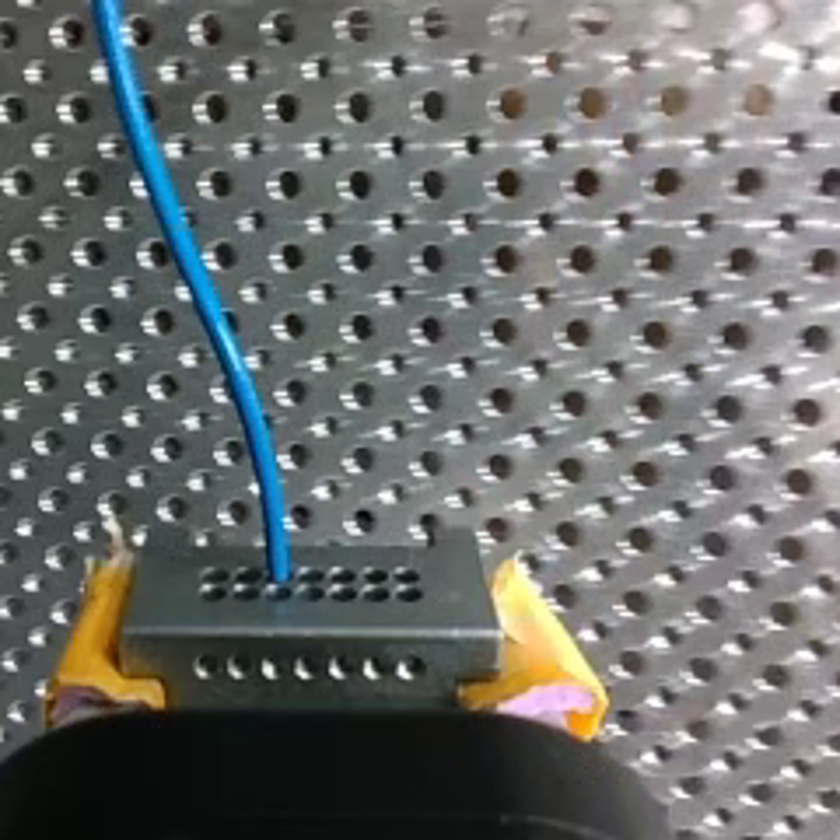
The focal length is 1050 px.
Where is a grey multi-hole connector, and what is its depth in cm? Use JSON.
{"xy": [358, 638], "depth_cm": 11.9}
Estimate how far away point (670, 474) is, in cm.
29.6
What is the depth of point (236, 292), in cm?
30.5
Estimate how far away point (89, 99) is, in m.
0.297
